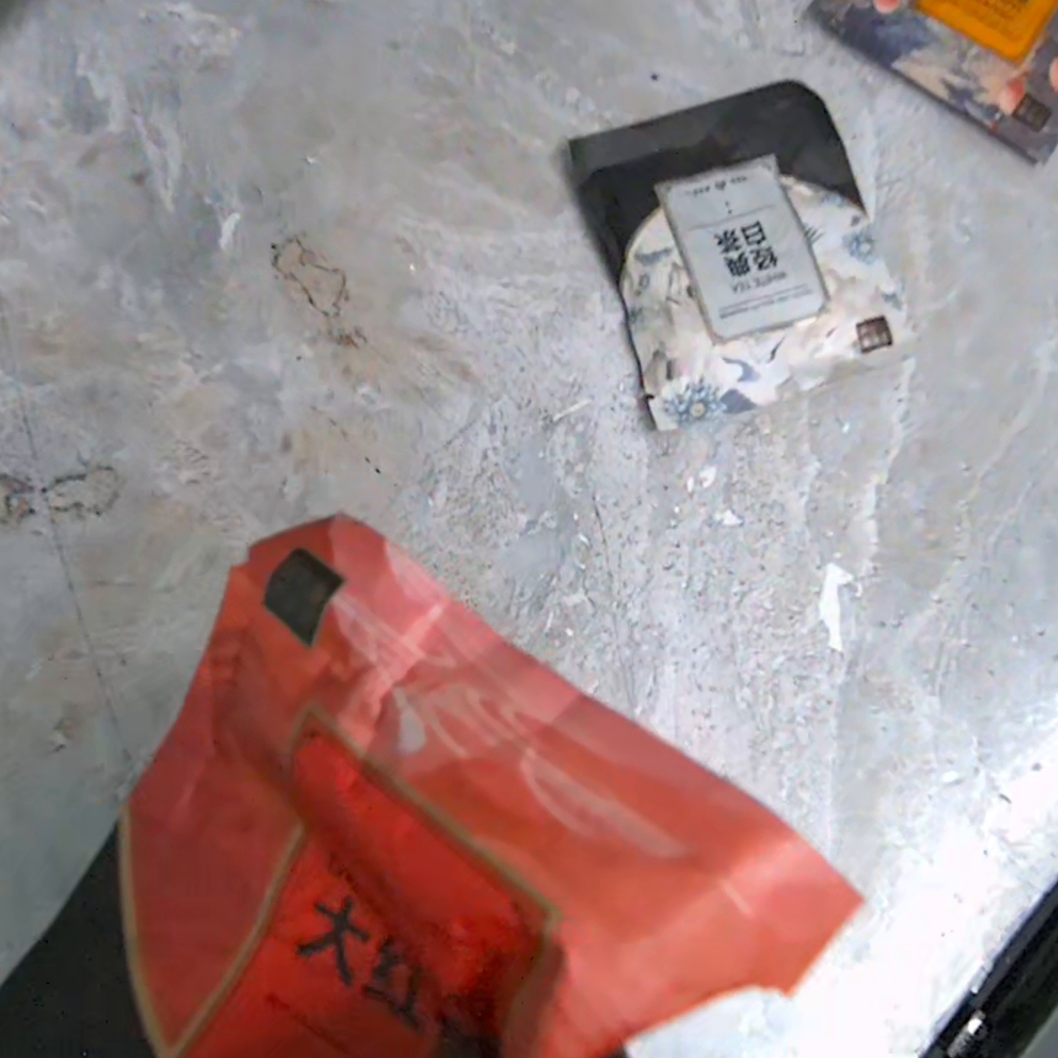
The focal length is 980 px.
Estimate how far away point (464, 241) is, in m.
0.295
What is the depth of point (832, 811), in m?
0.259
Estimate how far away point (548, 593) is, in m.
0.273
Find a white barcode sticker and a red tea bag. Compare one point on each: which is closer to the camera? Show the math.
White barcode sticker: at (734, 218), depth ≈ 28.9 cm
Red tea bag: at (414, 843), depth ≈ 9.3 cm
Depths: 9.3 < 28.9
Closer: red tea bag
